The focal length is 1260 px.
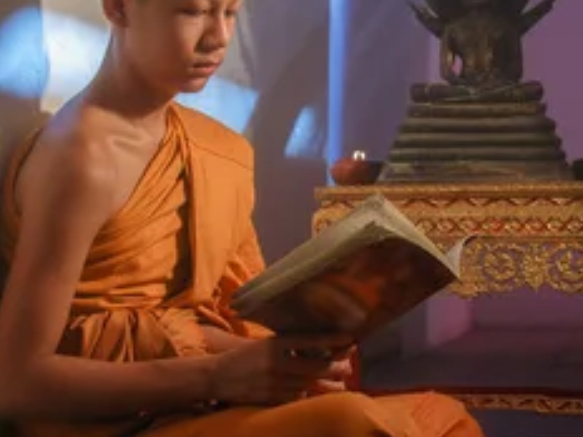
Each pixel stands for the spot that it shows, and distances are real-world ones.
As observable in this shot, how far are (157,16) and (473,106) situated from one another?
146 centimetres

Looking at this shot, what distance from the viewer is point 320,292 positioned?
2.18 metres

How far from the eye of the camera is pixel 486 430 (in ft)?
13.7

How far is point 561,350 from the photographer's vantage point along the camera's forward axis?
252 inches

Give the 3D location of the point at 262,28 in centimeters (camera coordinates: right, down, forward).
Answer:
(-10, -66, 437)

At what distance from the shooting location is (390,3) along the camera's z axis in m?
6.49

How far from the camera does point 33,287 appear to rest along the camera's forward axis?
242 centimetres

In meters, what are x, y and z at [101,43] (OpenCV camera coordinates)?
(-0.46, -0.42, 3.09)

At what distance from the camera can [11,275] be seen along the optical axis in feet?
8.10

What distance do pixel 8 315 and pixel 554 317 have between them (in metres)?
6.03

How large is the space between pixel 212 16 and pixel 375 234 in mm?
776

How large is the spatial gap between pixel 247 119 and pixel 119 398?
184 centimetres

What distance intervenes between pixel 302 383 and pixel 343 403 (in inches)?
3.8

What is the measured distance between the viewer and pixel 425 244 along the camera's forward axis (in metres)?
2.10

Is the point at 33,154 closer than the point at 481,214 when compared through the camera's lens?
Yes

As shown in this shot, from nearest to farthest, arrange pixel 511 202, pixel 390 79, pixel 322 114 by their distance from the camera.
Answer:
1. pixel 511 202
2. pixel 322 114
3. pixel 390 79

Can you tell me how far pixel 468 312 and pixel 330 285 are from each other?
19.8 feet

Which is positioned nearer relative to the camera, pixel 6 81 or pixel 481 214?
pixel 6 81

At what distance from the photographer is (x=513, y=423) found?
434cm

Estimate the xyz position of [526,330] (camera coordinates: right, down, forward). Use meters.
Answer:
(1.44, 0.69, 7.72)

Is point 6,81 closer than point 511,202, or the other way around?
point 6,81

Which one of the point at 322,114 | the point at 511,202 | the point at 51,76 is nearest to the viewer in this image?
the point at 51,76

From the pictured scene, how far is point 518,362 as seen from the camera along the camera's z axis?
5.93 metres
